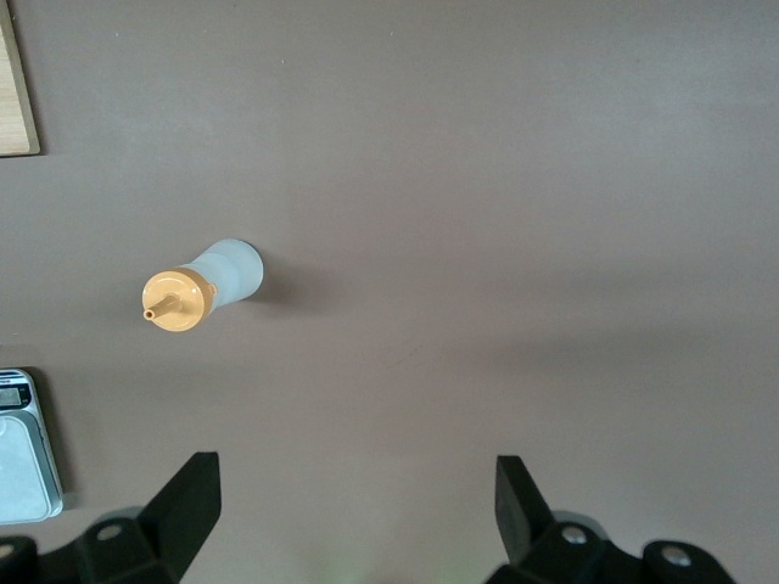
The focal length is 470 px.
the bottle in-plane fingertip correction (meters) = 0.142 to the left; 0.046 up
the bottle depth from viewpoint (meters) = 0.438
